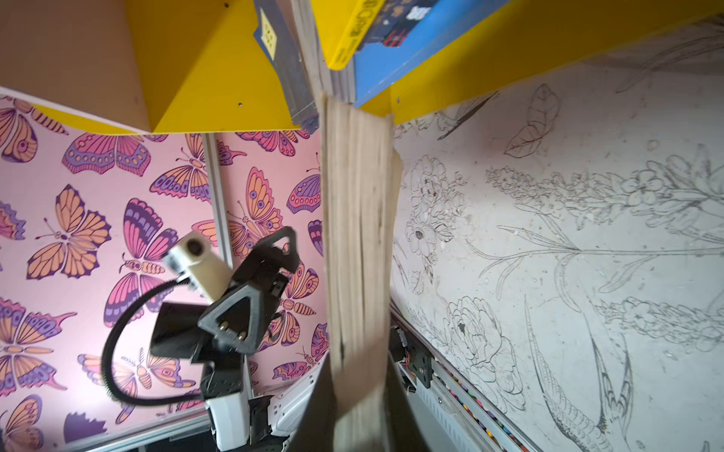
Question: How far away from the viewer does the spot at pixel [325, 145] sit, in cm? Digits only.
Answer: 6.4

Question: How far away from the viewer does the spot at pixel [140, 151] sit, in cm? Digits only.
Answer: 65.1

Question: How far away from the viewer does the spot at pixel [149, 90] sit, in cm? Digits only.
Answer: 35.9

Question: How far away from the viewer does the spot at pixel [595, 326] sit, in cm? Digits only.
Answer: 21.0

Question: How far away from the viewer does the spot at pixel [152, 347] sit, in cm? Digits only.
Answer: 32.5

